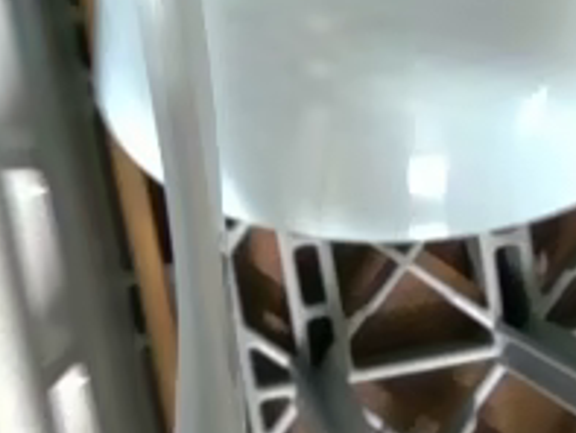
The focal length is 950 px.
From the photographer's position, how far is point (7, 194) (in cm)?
16.0

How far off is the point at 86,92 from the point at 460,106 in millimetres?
116

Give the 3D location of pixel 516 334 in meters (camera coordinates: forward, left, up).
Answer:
(0.231, -0.054, -0.029)

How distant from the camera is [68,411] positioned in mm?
172

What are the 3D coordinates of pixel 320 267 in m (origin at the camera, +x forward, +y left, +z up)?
(0.243, -0.008, -0.013)

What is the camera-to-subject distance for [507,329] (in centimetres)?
23.9

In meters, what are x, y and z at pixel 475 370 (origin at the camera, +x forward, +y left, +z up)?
(0.252, -0.049, -0.041)

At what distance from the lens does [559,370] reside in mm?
200

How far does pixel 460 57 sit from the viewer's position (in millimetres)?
140

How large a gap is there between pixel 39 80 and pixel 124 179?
4.3 centimetres

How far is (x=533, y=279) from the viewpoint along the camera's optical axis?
246mm

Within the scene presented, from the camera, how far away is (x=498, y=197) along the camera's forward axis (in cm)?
14.8

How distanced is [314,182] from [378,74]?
0.019 meters

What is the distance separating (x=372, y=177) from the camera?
0.482 feet

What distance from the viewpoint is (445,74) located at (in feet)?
0.463
